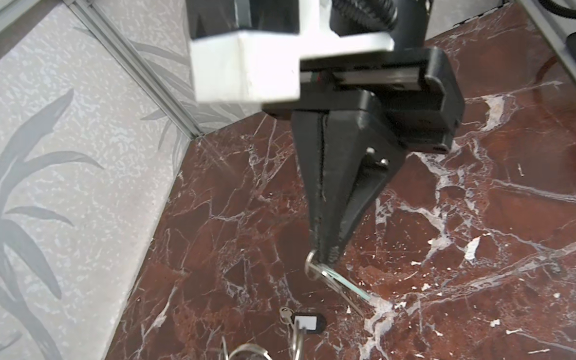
Prompt: Camera distance of point (114, 116)?
(A) 16.8 inches
(B) 28.1 inches
(C) 47.0 inches
Response: B

Prompt: For point (71, 171) and point (523, 46), whose distance to the camera is larger?
(A) point (523, 46)
(B) point (71, 171)
Response: B

Prompt: Can you estimate how far point (28, 254) is from point (71, 171)?
(A) 4.0 inches
(B) 6.1 inches
(C) 1.8 inches
(D) 2.7 inches
Response: B

Prompt: Quick one: depth of point (28, 254)?
(A) 20.0 inches
(B) 7.2 inches
(C) 14.2 inches
(D) 10.1 inches
Response: A

